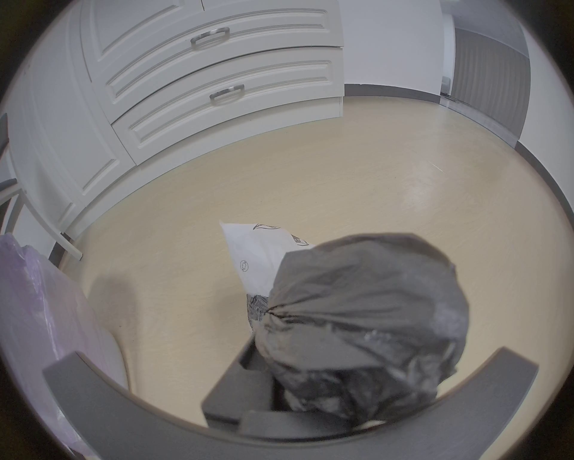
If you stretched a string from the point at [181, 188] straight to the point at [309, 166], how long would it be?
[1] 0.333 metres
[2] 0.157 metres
1
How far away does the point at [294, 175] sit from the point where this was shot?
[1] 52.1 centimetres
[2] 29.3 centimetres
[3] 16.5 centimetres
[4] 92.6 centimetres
2
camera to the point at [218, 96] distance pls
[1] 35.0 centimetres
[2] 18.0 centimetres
1
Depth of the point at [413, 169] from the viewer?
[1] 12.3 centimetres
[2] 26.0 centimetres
2
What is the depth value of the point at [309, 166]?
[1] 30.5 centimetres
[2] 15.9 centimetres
1
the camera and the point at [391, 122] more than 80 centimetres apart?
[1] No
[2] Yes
1
